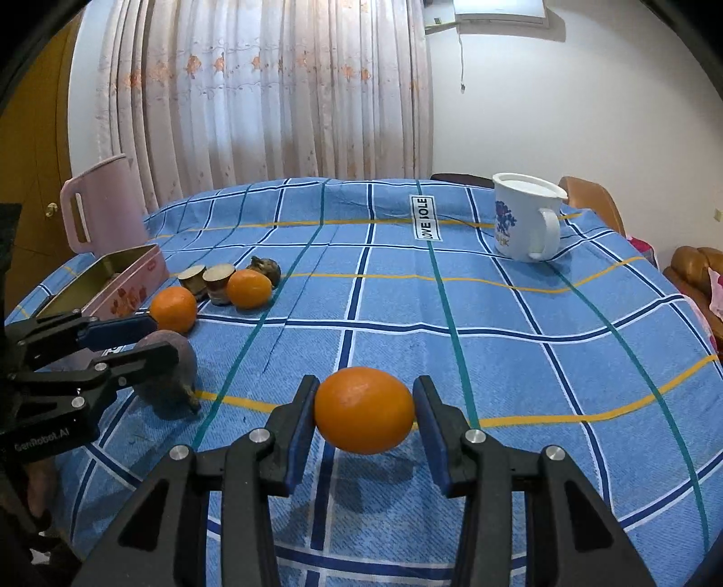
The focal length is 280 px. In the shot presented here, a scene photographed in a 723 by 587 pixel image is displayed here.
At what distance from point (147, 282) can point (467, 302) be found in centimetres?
35.2

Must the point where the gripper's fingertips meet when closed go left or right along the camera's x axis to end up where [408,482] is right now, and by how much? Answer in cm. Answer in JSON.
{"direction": "right", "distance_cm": 1.9}

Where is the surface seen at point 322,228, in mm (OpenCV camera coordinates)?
(-62, -121, 392)

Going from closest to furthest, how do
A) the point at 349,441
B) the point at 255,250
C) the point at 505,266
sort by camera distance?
the point at 349,441 → the point at 505,266 → the point at 255,250

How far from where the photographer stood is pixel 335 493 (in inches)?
4.24

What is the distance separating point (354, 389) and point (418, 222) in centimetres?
33.4

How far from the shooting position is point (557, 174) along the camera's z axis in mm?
1666

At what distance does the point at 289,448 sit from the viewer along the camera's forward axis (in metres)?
0.07

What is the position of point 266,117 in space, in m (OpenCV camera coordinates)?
(-0.490, -0.964, 1.070)

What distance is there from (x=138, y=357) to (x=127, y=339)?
0.152 ft

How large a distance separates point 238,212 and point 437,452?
1.607 ft

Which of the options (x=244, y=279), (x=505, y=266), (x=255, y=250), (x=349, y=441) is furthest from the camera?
(x=255, y=250)

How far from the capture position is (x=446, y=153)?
2.17 metres

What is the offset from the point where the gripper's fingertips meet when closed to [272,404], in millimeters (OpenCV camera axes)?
(-55, 19, 21)

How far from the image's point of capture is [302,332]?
20.4cm

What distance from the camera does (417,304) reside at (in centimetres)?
22.7

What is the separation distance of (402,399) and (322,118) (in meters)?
1.65

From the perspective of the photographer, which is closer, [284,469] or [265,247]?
[284,469]

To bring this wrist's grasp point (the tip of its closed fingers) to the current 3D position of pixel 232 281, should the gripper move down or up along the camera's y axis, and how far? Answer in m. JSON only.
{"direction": "up", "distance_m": 0.063}

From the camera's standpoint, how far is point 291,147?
1.27 meters

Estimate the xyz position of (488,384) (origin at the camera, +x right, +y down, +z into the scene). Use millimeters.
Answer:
(77, 45, 156)

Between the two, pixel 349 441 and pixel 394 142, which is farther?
pixel 394 142

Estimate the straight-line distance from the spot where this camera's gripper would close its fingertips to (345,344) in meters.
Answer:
0.07

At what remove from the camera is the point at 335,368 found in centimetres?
17.4

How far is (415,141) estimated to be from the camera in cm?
200.2

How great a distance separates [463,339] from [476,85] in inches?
102.45
